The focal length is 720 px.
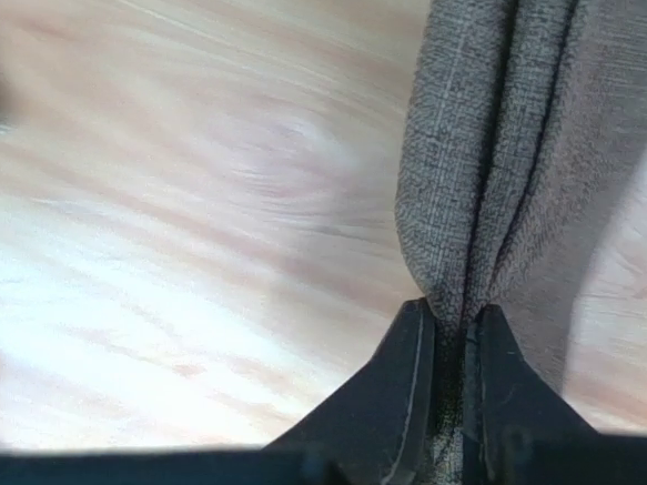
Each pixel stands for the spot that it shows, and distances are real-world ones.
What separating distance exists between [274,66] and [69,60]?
2.46 inches

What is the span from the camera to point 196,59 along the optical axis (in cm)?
21.3

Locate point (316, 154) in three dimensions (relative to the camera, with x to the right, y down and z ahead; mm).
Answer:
(-1, -26, 215)

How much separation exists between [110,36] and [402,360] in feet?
0.493

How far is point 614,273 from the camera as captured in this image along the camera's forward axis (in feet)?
0.668

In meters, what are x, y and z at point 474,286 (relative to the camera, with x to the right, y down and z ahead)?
(0.028, 0.008, 0.127)

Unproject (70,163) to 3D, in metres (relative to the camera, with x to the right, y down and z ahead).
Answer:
(-0.077, -0.025, 0.239)

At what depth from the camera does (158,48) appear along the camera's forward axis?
21.4 centimetres

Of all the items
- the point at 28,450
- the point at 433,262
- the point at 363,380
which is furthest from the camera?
the point at 28,450

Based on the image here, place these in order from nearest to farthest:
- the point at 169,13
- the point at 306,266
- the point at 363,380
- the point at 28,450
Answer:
the point at 363,380 → the point at 169,13 → the point at 306,266 → the point at 28,450

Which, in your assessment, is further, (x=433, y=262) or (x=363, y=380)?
(x=433, y=262)

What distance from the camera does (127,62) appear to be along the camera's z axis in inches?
8.63

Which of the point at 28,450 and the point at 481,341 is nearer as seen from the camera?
the point at 481,341

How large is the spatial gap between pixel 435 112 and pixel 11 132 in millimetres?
167

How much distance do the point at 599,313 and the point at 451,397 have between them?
0.116 meters

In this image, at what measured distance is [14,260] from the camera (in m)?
0.262

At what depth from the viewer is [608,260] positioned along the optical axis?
0.202 meters

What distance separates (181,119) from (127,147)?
0.84 inches

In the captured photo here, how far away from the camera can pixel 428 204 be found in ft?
0.407

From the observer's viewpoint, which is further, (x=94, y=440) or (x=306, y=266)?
(x=94, y=440)

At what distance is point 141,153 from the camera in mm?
231

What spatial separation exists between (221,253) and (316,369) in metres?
0.050

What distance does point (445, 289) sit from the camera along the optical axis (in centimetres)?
12.8
